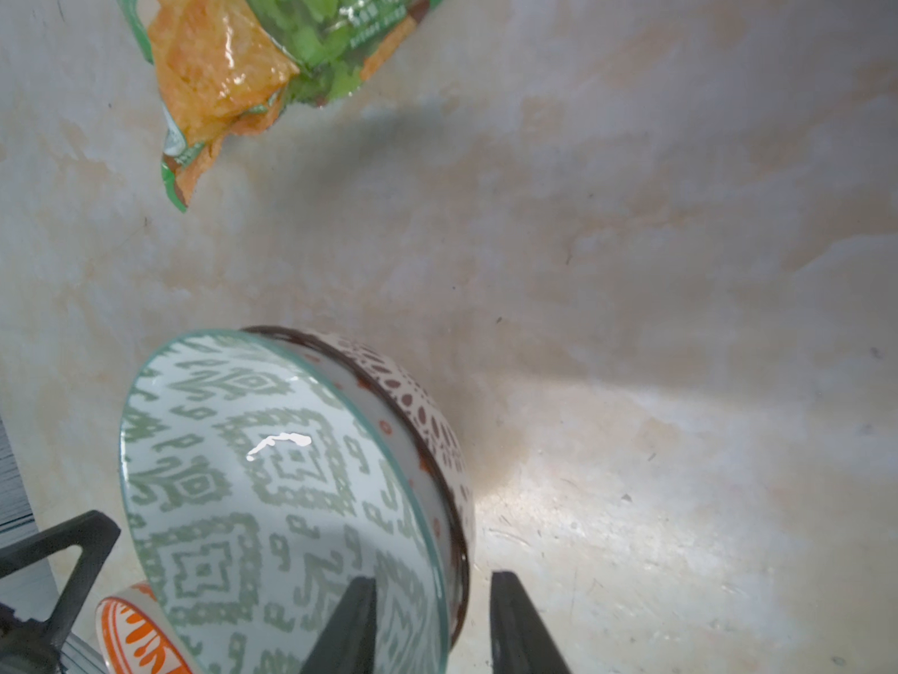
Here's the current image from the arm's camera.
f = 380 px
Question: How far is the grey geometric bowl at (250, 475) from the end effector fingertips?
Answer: 76 millimeters

